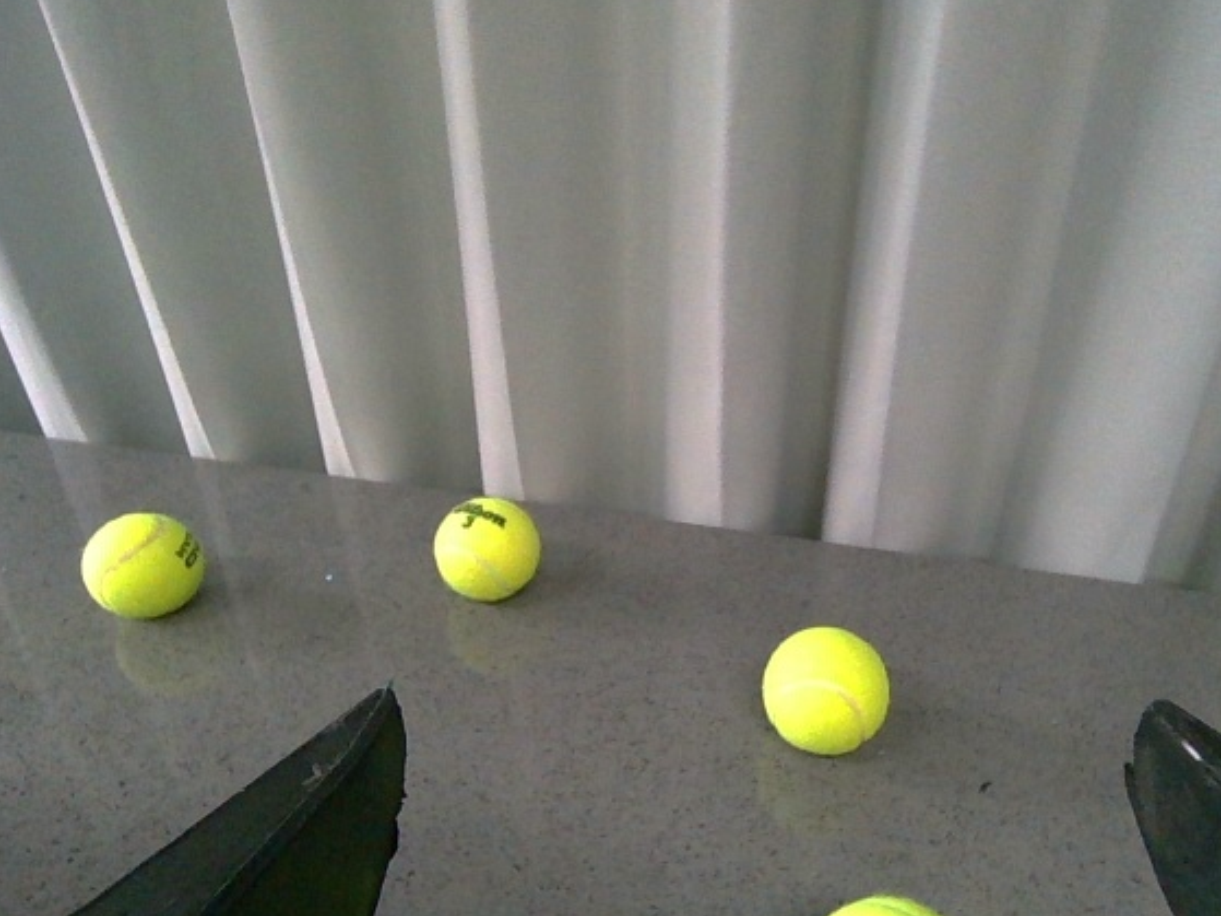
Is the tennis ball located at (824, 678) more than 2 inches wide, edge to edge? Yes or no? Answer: yes
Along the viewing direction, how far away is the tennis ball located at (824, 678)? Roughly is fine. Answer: 18 inches
